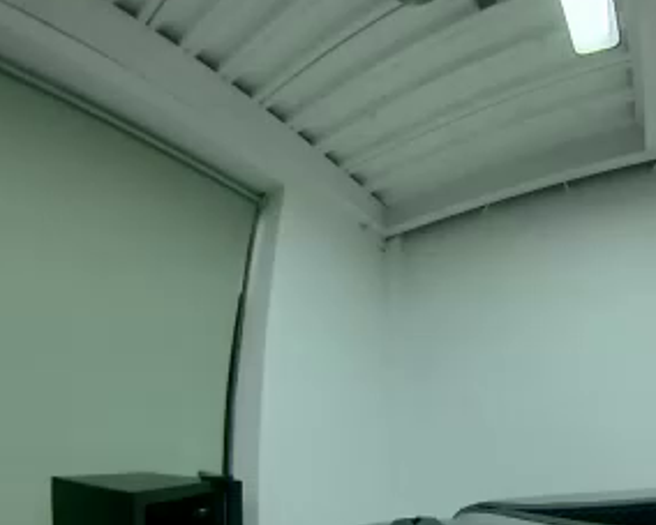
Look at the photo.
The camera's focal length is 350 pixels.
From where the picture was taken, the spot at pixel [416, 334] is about 93.7 in away.
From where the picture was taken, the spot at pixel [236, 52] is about 71.2 in away.
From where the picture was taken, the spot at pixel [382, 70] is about 71.2 in away.
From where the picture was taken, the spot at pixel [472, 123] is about 78.1 in away.
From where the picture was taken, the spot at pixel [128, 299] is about 61.6 in away.
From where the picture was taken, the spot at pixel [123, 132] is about 70.0 in away.
